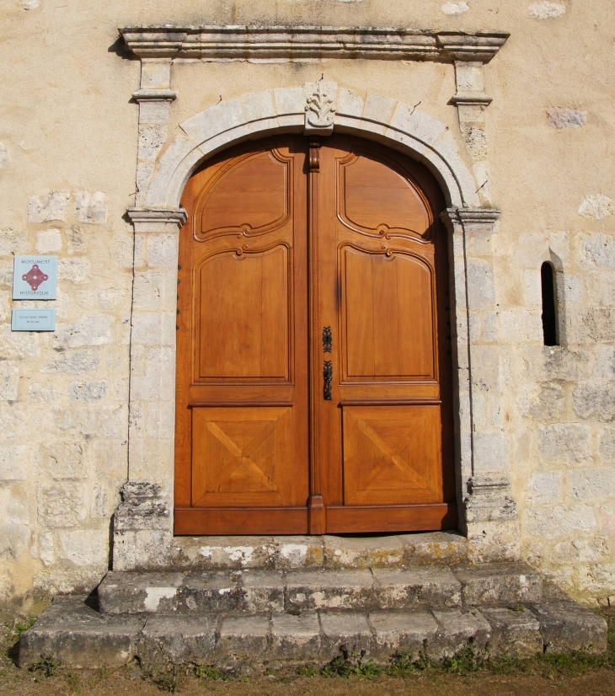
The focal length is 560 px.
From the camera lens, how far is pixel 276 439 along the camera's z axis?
3.60m

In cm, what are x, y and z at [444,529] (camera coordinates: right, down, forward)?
(88, 116, 360)

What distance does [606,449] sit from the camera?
3.60 m

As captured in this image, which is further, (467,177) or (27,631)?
(467,177)

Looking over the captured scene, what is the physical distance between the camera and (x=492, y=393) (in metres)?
3.53

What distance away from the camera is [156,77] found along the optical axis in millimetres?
3641

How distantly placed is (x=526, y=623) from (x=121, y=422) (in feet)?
8.32

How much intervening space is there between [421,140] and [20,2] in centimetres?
280

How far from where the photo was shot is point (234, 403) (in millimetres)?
3572

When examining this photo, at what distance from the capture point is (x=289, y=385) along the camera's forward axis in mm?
3623

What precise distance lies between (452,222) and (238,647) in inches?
109

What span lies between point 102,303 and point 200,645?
2030 millimetres

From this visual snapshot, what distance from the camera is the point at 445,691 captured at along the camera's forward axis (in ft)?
8.69

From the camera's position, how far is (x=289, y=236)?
371 centimetres

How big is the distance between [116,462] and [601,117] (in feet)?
12.7

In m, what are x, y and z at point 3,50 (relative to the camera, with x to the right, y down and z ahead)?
(-1.98, -1.94, 3.67)

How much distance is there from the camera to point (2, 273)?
11.5 ft

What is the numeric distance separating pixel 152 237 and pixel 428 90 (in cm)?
206

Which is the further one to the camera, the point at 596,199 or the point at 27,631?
the point at 596,199

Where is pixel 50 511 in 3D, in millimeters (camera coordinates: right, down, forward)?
(-1549, 981, 3383)
